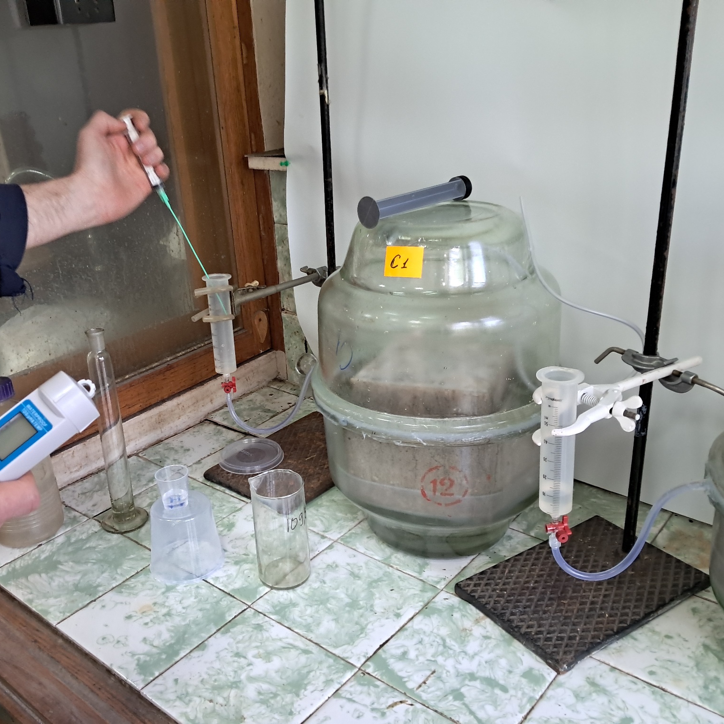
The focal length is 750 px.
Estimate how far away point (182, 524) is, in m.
0.847
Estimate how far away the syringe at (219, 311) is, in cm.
101.2
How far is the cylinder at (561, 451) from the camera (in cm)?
67.8
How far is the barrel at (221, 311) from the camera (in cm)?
101.2
